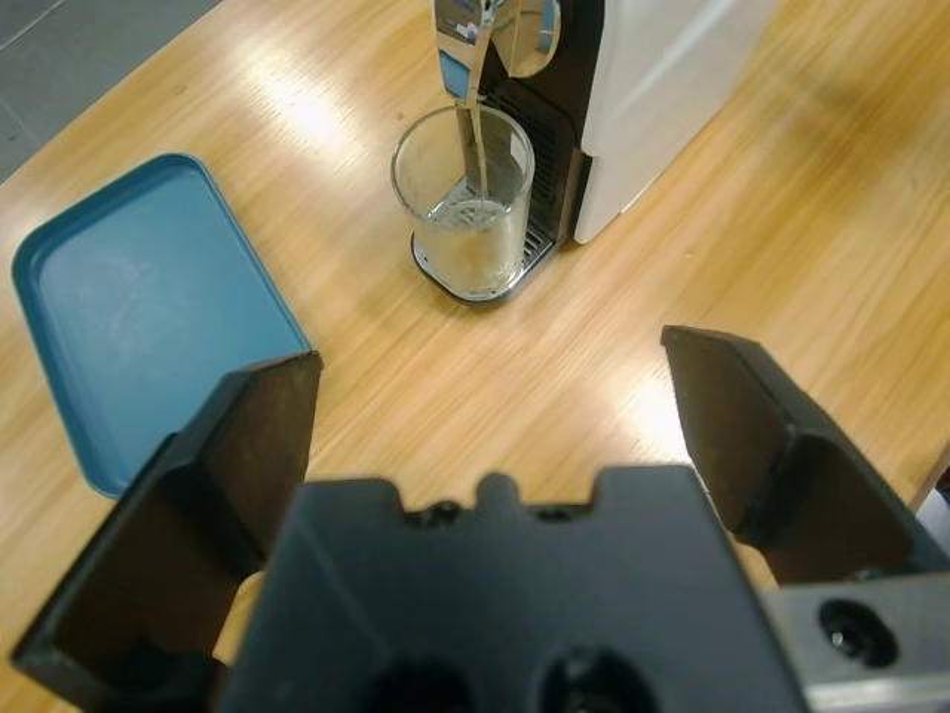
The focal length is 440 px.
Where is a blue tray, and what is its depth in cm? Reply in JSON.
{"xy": [150, 297], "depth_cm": 33.3}
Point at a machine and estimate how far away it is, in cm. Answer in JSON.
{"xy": [612, 82], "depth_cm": 18.1}
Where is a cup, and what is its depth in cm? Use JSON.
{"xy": [463, 186], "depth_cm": 30.1}
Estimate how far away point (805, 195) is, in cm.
33.1
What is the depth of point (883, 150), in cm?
33.7
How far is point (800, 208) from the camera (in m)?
0.329
